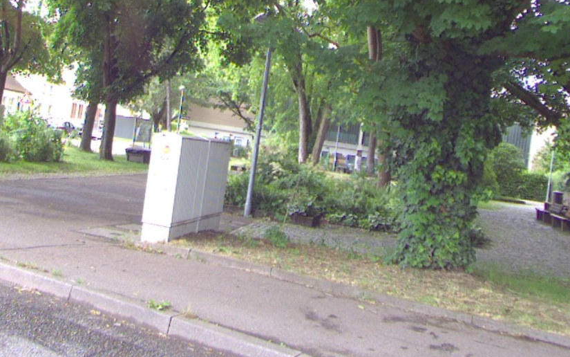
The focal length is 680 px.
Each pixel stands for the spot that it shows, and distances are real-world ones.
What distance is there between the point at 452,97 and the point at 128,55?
1817 cm

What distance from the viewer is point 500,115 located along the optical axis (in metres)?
8.69

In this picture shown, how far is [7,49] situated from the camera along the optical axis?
29.3m

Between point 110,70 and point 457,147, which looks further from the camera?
point 110,70

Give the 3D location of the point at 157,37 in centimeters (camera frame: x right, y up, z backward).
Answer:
(-465, 493, -2408)

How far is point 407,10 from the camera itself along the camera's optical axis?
7.41 meters

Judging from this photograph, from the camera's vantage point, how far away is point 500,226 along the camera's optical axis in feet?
72.3

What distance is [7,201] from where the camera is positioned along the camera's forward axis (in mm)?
11048

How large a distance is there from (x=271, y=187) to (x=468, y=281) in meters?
7.35

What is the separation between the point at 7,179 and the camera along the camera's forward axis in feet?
50.0

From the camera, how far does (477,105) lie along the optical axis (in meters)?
8.68

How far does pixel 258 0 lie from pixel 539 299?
5.93 m

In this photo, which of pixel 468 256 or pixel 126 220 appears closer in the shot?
pixel 468 256

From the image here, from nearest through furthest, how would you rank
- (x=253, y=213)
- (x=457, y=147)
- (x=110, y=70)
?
(x=457, y=147), (x=253, y=213), (x=110, y=70)

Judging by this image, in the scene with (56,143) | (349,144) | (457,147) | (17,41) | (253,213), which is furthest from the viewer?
(349,144)

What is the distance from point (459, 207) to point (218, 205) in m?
3.43

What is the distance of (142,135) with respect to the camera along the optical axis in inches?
1289

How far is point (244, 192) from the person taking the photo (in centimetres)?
1483

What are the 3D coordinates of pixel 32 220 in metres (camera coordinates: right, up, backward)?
(-3.54, -0.57, -9.30)

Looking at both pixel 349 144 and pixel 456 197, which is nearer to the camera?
pixel 456 197

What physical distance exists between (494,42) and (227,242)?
13.0ft

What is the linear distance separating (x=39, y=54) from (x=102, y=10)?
471 inches

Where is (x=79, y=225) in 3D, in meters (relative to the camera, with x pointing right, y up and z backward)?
(-2.94, -0.65, -9.58)
